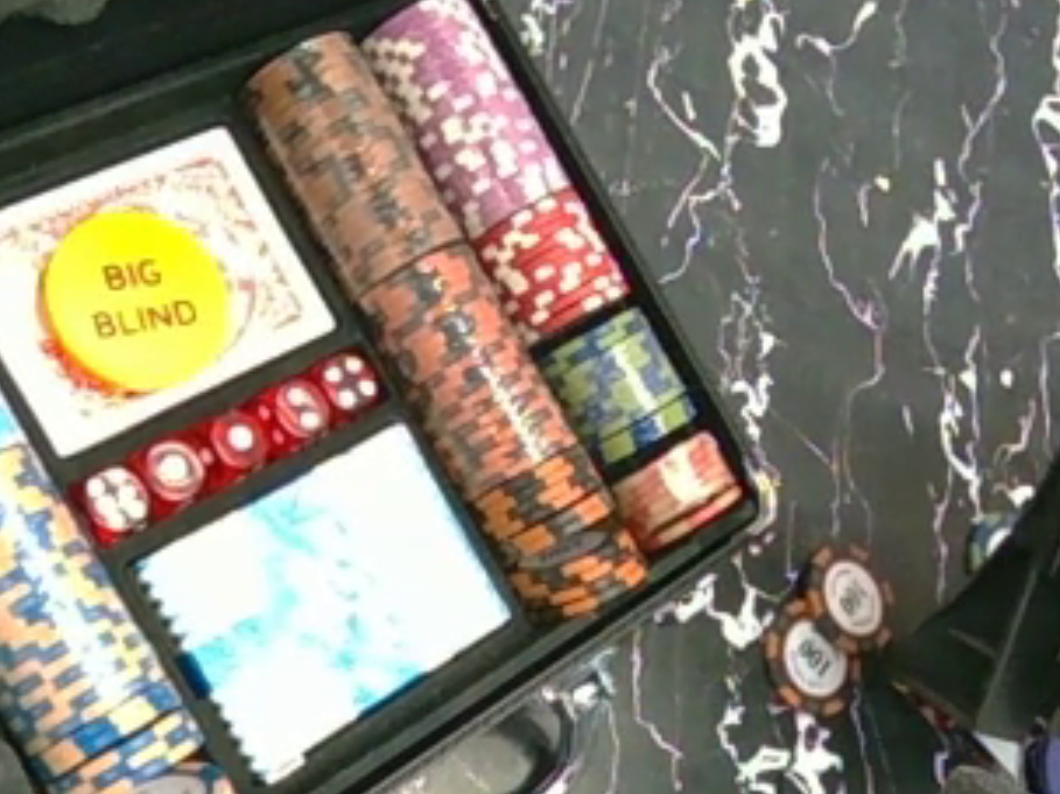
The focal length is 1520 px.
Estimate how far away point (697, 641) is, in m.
0.50
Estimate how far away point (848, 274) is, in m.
0.56
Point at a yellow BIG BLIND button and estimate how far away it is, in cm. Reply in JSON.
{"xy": [131, 274], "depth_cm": 39.6}
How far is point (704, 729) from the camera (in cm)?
49.7
